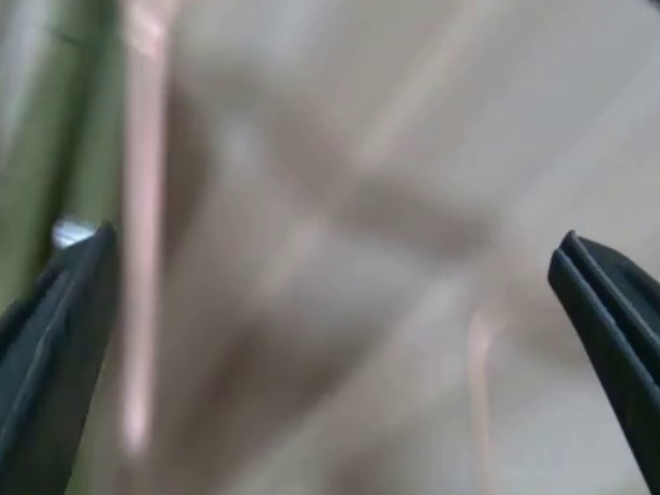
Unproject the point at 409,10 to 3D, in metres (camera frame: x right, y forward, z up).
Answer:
(0.049, 0.386, 0.149)

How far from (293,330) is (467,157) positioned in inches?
10.25

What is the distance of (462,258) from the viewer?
514 millimetres

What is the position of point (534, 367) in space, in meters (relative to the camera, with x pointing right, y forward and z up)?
(0.196, 0.579, -0.116)

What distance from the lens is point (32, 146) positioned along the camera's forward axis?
48.4 cm

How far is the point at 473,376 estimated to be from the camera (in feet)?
1.977

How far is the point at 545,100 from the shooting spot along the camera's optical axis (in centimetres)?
41.0

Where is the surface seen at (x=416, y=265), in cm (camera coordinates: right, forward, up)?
(7.5, 52.9, -1.7)

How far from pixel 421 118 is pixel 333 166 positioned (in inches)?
3.08

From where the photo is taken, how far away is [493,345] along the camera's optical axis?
56.9cm

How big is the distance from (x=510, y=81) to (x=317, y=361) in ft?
1.149

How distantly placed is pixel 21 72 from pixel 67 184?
0.100m

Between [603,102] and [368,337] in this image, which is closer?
[603,102]

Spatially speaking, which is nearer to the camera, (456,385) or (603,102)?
(603,102)

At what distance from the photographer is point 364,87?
422 mm

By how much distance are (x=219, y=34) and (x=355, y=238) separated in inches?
7.83

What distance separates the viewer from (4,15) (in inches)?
16.28

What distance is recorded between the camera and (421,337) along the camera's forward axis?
0.585m

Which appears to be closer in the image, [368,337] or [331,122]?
[331,122]

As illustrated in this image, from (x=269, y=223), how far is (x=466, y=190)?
0.548 feet

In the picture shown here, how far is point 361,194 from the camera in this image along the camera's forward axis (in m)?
0.484
